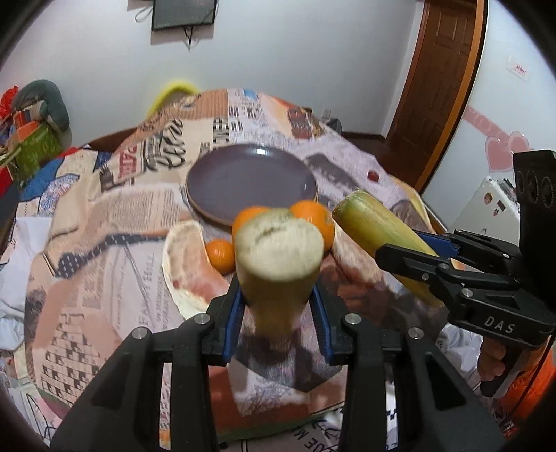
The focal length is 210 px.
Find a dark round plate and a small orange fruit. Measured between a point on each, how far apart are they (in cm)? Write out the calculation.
Dark round plate: pixel (234, 178), depth ≈ 32.0 cm
Small orange fruit: pixel (309, 211), depth ≈ 22.4 cm
Gap across the image ≈ 11.6 cm
Depth gap = 32.0 - 22.4 = 9.6 cm
Straight-line distance = sqrt(gap across the image^2 + depth gap^2) = sqrt(11.6^2 + 9.6^2) = 15.1 cm
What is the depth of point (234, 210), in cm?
27.3
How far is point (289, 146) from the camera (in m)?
0.451
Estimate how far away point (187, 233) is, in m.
0.210
